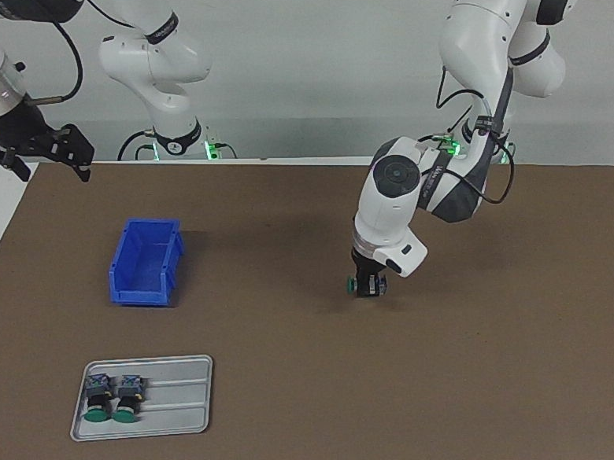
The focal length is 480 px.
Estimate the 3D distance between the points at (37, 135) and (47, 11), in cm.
17.1
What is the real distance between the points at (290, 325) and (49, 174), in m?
0.747
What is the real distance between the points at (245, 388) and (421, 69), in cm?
133.2
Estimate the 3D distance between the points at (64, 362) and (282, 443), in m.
0.448
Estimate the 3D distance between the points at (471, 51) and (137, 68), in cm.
75.1
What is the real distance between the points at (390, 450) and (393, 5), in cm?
134.0
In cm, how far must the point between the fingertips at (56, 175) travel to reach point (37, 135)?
11.0
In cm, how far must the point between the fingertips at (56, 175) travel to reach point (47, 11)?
27.5
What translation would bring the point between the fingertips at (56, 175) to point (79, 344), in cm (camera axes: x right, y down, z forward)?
-7.3, 29.4, 21.1
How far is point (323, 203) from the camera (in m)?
1.170
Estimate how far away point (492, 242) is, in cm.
110.3
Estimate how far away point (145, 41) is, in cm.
107.0
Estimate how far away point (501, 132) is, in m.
0.750
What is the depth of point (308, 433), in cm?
85.1
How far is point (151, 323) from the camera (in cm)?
97.1
